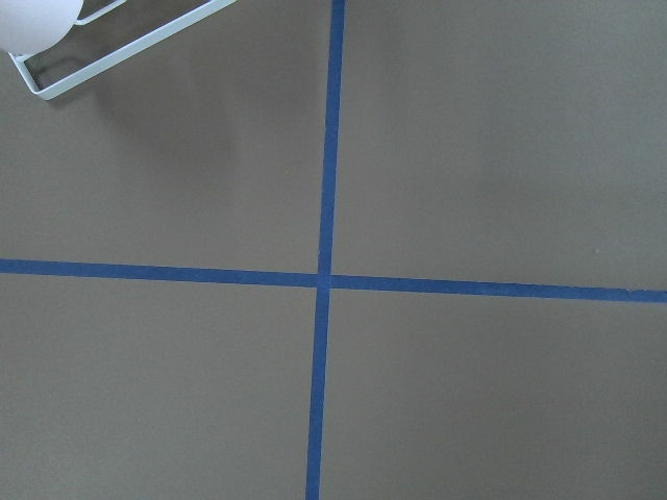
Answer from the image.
the camera and pixel (x=526, y=388) more than 70 centimetres apart? (yes/no)

no

Is pixel (x=48, y=125) more distant from the camera than 20 centimetres? (yes/no)

yes

Where along the depth axis is pixel (x=577, y=471), counting from the camera in centimeters? Just the number.

38.3

So how far away from us is pixel (x=236, y=270) in this picture in centimeters? Just the number.

36.7

What's the distance from my viewpoint to pixel (x=645, y=103) in centimeters? Just the number.

39.2

